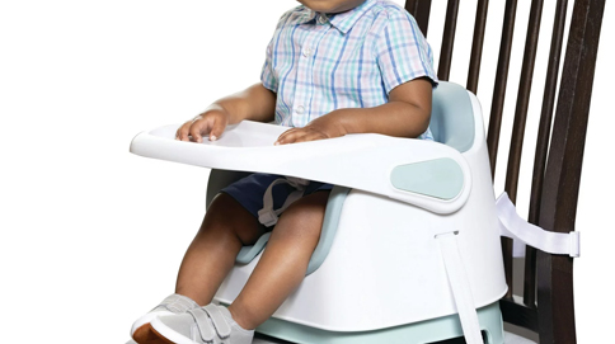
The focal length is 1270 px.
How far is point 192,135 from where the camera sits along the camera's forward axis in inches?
86.8

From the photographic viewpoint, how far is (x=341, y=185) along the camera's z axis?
81.0 inches

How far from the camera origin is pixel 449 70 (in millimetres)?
2589

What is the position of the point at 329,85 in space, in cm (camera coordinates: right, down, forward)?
(4, -15, 225)

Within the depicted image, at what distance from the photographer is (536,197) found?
7.72ft

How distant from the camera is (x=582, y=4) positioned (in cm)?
228

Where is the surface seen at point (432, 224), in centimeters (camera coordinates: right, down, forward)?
(21, 9, 213)

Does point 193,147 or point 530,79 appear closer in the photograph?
point 193,147

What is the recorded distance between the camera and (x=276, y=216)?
224 cm

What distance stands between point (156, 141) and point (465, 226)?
1.78 ft

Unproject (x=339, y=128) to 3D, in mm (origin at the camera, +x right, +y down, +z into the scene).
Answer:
(53, -71, 2091)

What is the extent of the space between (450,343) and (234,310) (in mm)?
413

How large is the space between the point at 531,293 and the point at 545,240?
0.41ft

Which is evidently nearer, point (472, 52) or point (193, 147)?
point (193, 147)

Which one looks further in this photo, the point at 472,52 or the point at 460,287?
the point at 472,52

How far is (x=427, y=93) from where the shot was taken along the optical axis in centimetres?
220

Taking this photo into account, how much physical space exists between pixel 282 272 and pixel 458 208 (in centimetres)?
32

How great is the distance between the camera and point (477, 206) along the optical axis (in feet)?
7.24

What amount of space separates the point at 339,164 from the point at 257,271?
0.76 ft

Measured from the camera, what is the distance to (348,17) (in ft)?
7.43

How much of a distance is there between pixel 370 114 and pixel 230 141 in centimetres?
26
